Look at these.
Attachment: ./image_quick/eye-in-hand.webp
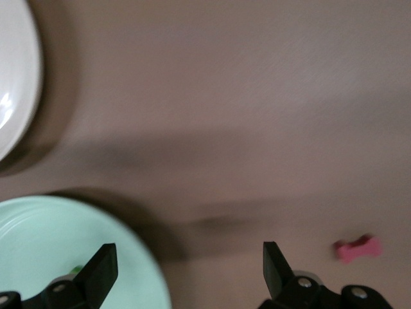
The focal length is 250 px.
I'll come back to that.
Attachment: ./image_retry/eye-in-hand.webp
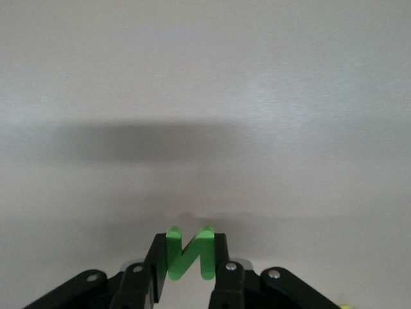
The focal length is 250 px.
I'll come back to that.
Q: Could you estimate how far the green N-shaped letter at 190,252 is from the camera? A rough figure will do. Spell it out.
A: one hundred forty-eight millimetres
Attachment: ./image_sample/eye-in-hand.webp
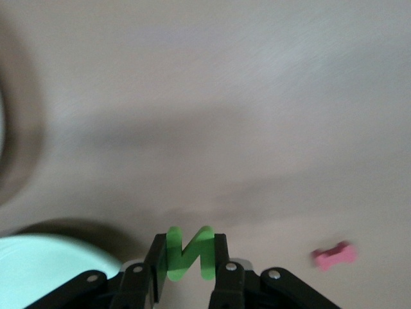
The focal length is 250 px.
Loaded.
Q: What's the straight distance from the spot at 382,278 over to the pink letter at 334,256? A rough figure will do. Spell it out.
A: fifty-eight millimetres
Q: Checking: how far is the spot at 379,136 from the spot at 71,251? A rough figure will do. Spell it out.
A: two hundred sixty-eight millimetres
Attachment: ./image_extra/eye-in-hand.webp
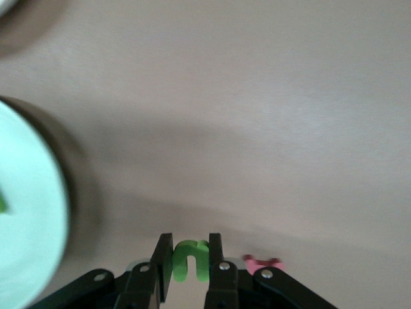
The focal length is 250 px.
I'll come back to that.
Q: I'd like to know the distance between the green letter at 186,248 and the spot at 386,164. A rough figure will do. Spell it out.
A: one hundred seventy-four millimetres
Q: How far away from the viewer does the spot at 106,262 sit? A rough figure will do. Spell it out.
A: two hundred twenty millimetres
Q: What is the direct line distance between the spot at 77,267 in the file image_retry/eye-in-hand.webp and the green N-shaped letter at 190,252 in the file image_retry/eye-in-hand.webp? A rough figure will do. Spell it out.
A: one hundred eight millimetres
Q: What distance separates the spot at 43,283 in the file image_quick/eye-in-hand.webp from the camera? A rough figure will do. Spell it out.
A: two hundred twenty-three millimetres
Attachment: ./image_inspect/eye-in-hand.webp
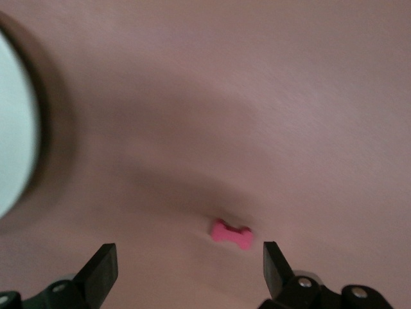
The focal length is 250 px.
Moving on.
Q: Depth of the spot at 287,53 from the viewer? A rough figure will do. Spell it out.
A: one hundred eighty-one millimetres
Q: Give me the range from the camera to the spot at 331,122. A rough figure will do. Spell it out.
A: one hundred eighty-nine millimetres
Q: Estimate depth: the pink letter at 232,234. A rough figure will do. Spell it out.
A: two hundred three millimetres
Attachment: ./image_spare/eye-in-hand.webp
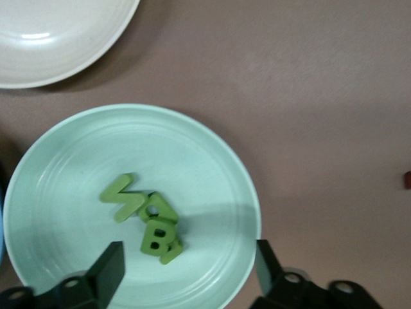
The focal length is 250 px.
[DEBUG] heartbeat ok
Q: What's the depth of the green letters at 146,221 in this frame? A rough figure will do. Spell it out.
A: two hundred seven millimetres
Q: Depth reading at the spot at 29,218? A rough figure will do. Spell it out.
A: one hundred ninety-six millimetres
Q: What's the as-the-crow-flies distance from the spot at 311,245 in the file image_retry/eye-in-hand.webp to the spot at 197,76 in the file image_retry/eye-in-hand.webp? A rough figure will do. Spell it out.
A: one hundred fifty-two millimetres
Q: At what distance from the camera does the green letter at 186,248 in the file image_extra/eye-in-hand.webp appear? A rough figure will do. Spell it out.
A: one hundred fifty millimetres
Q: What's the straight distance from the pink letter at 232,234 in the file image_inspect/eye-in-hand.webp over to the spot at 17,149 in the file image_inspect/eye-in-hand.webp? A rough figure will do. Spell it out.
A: one hundred eighty-seven millimetres
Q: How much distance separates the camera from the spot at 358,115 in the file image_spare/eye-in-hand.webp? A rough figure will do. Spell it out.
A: two hundred fourteen millimetres
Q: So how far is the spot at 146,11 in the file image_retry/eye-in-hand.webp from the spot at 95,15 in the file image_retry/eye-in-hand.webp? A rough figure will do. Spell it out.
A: thirty-five millimetres
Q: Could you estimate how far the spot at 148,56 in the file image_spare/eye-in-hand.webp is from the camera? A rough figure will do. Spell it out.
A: one hundred ninety-eight millimetres
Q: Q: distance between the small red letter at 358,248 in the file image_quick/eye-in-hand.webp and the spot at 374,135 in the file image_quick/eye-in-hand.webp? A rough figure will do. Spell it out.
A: ninety-five millimetres
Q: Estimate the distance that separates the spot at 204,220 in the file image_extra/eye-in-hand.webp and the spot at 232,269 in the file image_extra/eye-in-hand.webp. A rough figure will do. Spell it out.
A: ninety-eight millimetres
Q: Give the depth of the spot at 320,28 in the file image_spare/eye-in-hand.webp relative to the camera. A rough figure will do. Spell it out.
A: two hundred millimetres
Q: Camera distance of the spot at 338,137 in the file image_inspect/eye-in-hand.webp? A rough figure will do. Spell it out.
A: one hundred ninety millimetres
